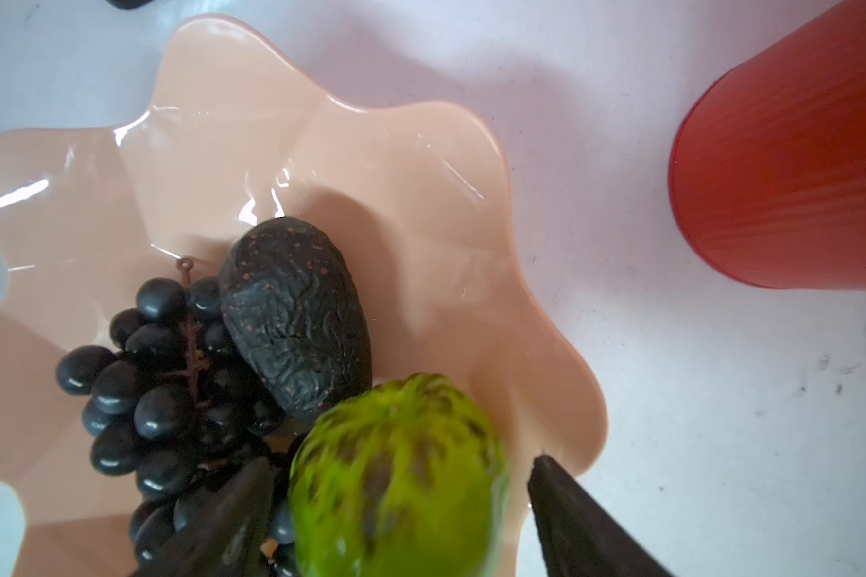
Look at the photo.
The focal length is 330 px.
### Tapping the dark avocado on its right edge sends it which way, toward the centre or away from the centre of the image?
away from the centre

### From the camera's view, which side of the red cup faces away from the dark avocado, right or left, so a sideways reach there won't hit the dark avocado?
right

### Moving sideways, through which edge could the red cup leave the frame only after the longer trip: right or left?
left

